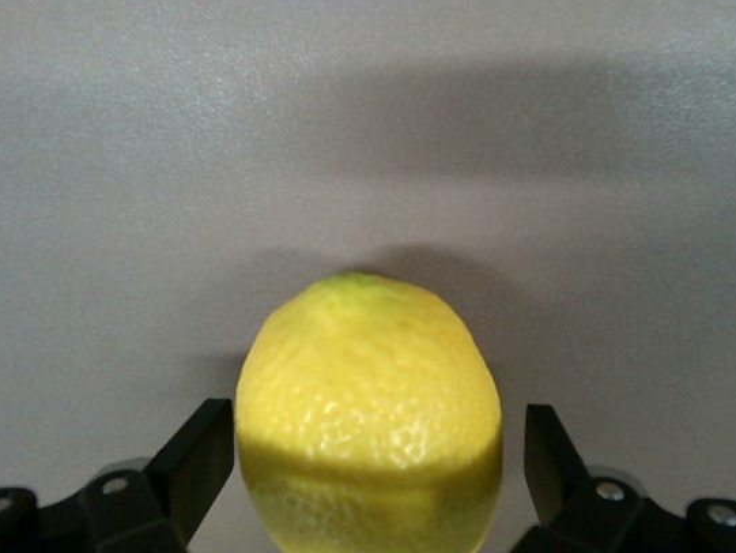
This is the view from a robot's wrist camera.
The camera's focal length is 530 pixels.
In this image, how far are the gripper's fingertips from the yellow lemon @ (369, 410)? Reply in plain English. The distance separating the yellow lemon @ (369, 410) from the fingertips is 6.5 centimetres.
